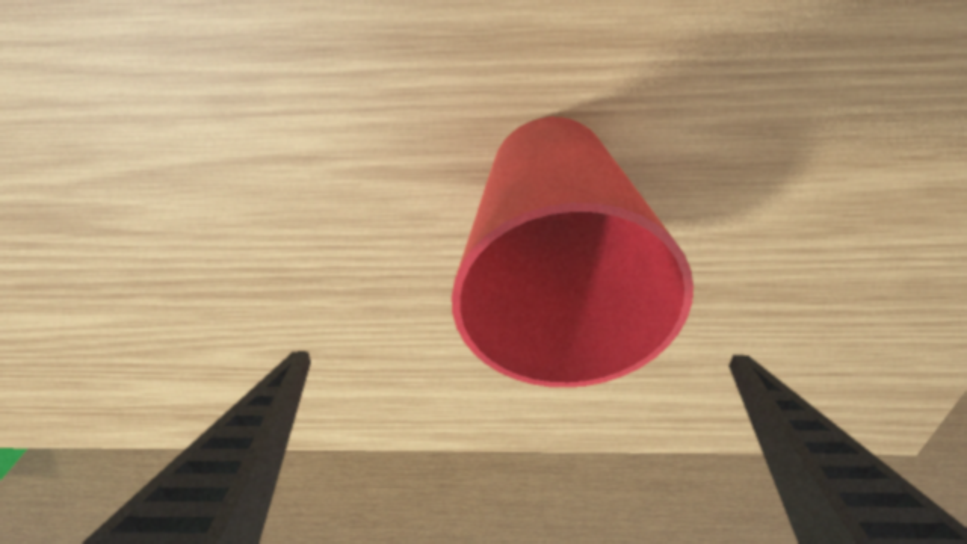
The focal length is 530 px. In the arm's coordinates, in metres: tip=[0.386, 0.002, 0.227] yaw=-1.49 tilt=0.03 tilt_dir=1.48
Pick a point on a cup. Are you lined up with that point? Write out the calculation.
Cup: at (567, 266)
Where the gripper would land: (513, 148)
Offset right in the picture ≈ 0.027 m
Offset up in the picture ≈ -0.049 m
Picture right, in the arm's axes = (cos(yaw), sin(yaw)) = (cos(-1.49), sin(-1.49)) = (0.081, -0.997)
Picture up, in the arm's axes = (-sin(yaw), cos(yaw)) = (0.997, 0.081)
Move = offset right × picture right + offset up × picture up = 0.027 × (0.081, -0.997) + (-0.049) × (0.997, 0.081) = (-0.047, -0.031) m
New position = tip + move = (0.386, 0.002) + (-0.047, -0.031) = (0.339, -0.029) m
Distance to move = √((-0.047)² + (-0.031)²) = 0.056 m
Lined up (within 0.02 m)? 0.056 ≥ 0.02, so no
